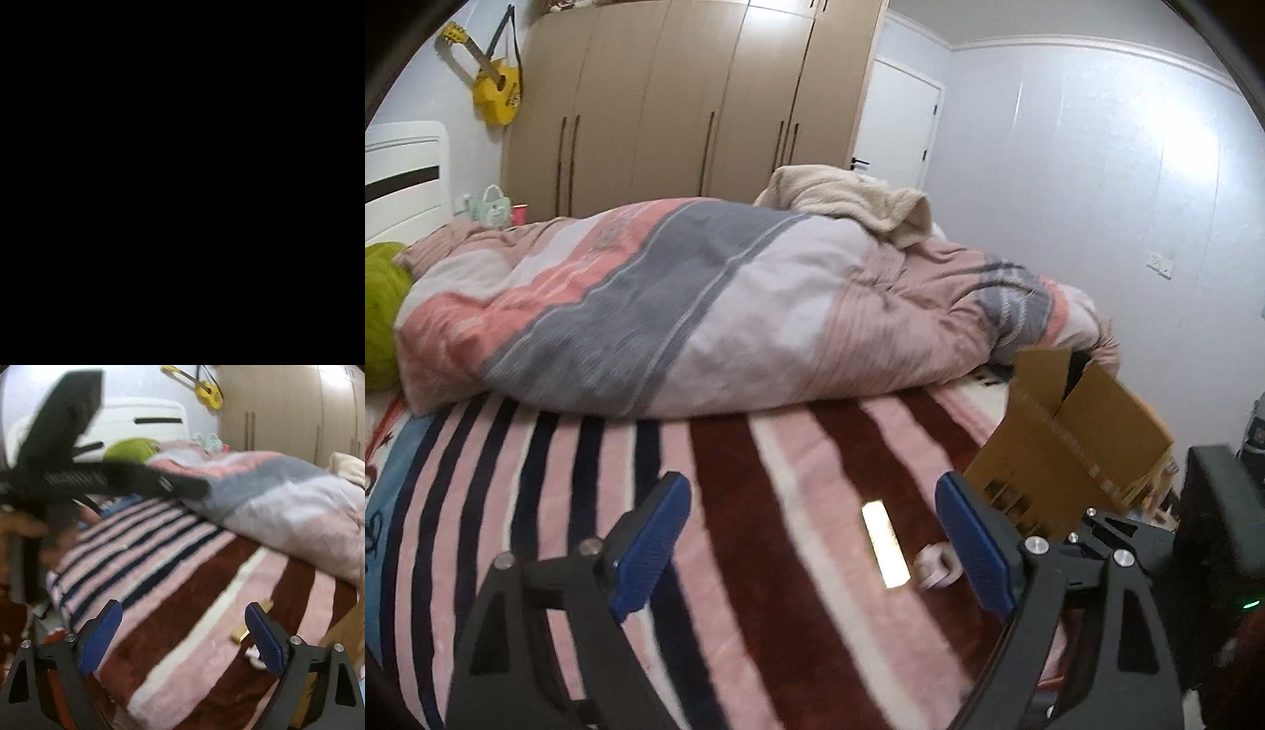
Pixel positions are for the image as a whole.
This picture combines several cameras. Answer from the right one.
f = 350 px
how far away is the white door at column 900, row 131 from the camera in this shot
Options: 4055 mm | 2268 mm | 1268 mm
2268 mm

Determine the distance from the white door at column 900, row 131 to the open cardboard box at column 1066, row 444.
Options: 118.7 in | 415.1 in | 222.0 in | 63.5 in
118.7 in

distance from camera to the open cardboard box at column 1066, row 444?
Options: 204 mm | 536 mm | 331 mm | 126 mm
204 mm

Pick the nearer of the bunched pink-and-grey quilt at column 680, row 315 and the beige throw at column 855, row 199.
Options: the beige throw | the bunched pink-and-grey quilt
the bunched pink-and-grey quilt

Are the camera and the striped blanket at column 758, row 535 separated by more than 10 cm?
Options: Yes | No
Yes

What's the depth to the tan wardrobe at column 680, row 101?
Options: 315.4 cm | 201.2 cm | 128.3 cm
128.3 cm

